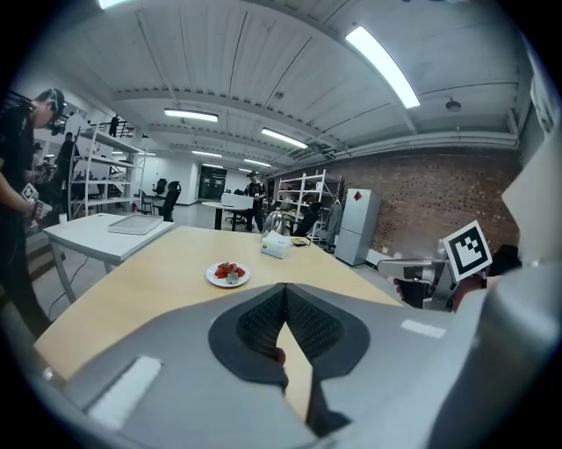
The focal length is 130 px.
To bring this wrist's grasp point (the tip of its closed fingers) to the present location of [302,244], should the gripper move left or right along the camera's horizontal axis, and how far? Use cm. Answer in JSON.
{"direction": "right", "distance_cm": 12.8}

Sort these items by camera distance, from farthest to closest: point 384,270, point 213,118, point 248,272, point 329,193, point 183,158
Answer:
point 183,158 > point 329,193 > point 213,118 > point 248,272 > point 384,270

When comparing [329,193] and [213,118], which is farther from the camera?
[329,193]

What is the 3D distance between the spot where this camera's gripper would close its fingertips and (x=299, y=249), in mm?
731

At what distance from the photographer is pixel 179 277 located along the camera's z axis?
0.345 metres

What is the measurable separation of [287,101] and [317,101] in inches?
21.30

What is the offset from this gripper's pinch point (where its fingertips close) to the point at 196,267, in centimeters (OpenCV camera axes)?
(-32.9, 12.2, 31.3)

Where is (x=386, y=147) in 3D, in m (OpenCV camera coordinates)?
(2.151, -1.517, 2.118)

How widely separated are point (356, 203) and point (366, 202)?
7.90 inches

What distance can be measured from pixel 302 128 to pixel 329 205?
2.156 meters

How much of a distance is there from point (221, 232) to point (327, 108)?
8.867ft

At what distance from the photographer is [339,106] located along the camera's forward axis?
5.899ft

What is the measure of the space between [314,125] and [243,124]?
1.794 m

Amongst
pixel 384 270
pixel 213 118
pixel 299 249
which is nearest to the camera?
pixel 384 270

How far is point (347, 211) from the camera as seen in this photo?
99.29 inches

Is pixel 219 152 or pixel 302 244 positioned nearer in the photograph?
pixel 302 244

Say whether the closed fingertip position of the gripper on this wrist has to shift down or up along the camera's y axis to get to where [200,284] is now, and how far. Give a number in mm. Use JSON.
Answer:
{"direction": "down", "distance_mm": 146}

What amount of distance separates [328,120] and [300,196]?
230.1cm

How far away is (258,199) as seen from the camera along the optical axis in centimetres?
269.0

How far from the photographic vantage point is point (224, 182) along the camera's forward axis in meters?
4.732

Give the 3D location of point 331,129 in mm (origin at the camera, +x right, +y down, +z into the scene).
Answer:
(1118, -2115, 2599)

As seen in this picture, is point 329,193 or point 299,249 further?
point 329,193

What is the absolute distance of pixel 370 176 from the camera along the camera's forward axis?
2.659m

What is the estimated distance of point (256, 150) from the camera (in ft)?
14.846

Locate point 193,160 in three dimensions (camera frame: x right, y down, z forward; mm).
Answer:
(-3667, -2458, 4553)

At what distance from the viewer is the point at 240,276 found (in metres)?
0.428

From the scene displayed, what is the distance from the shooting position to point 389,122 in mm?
1733
